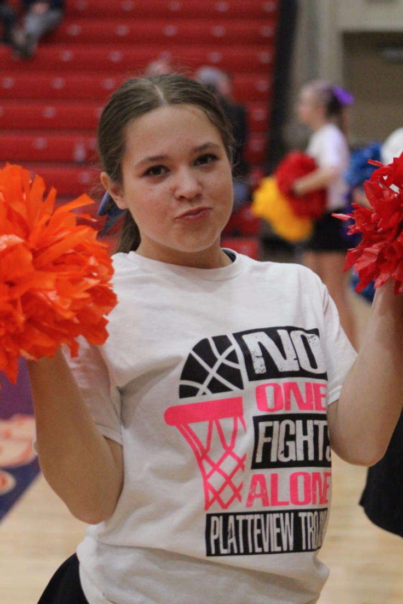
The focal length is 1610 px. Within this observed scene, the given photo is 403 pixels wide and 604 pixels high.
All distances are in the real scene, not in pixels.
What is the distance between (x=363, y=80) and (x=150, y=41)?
10.1ft

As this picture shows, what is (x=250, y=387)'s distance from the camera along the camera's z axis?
7.43 feet

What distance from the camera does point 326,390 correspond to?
7.87ft

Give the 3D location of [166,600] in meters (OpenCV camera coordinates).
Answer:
(-0.05, 0.40, 2.17)

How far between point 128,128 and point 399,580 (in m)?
2.87

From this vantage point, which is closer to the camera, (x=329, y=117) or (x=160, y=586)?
(x=160, y=586)

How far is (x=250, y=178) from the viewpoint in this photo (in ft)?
49.9

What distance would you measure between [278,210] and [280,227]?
110mm

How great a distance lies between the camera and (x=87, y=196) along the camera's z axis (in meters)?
2.01

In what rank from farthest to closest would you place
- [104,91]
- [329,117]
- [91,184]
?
[104,91] → [329,117] → [91,184]

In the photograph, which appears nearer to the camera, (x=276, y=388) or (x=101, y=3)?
(x=276, y=388)

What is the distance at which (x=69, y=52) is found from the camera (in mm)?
18875

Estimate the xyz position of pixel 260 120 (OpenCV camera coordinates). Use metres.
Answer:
(0.66, -2.02, 17.87)

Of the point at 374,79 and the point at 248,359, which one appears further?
the point at 374,79

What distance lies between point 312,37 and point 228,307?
17.3m

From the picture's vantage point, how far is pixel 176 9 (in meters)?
20.1

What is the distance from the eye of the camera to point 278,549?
7.26 feet

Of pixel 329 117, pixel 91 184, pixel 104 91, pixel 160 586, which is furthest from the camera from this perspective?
pixel 104 91

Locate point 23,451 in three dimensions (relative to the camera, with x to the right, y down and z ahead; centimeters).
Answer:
(-76, 64, 688)

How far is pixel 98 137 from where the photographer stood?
2.57 metres

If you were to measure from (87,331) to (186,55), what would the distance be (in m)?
16.8

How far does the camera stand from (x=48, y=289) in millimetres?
1797

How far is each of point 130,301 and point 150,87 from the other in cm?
33
